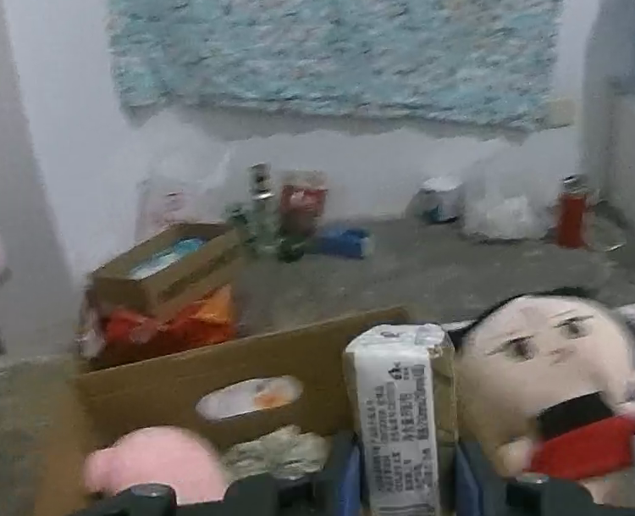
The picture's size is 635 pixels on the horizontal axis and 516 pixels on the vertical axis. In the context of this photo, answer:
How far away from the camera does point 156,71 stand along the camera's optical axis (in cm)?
175.4

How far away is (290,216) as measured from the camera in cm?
190.5

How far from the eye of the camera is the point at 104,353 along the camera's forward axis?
136.2cm

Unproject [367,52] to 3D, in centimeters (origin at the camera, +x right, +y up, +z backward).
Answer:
(12.8, 57.9, -171.2)

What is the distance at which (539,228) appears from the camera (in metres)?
1.72

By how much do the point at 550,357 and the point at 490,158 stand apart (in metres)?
1.51

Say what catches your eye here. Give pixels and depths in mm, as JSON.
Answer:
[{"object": "upright olive tissue pack", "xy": [405, 469], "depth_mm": 119}, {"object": "cardboard box", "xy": [198, 393], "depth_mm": 486}]

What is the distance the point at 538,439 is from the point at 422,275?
1.22 m

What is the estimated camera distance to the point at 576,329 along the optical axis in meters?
0.43

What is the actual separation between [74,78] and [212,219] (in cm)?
54.4

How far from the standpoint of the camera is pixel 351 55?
5.632 feet

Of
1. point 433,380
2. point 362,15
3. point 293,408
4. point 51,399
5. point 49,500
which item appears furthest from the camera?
point 362,15

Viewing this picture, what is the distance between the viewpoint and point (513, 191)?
1767 mm

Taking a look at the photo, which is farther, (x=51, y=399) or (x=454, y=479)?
(x=51, y=399)

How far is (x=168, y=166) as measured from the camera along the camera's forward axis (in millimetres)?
1836

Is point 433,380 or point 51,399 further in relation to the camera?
point 51,399

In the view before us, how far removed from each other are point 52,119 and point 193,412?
1.11 meters

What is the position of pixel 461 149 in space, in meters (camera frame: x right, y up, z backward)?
(0.426, 0.330, -1.845)
